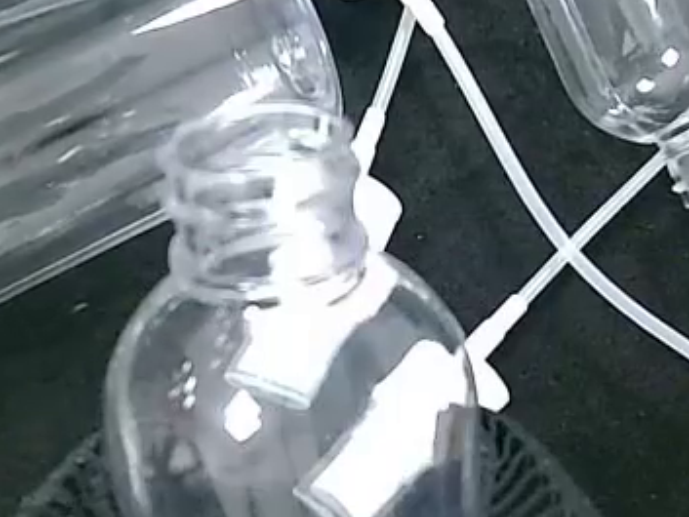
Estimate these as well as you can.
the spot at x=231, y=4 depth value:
17 centimetres
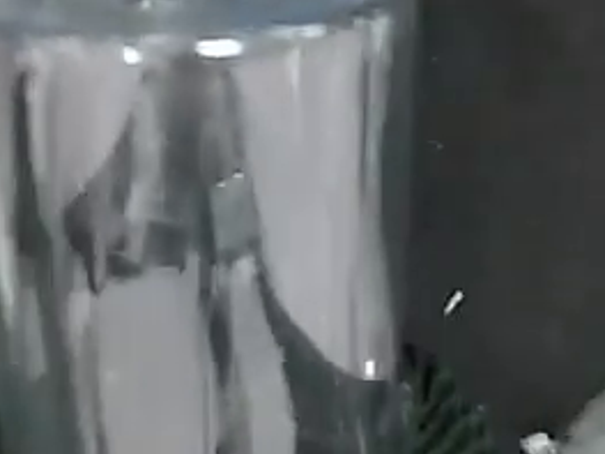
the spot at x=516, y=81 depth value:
13 centimetres
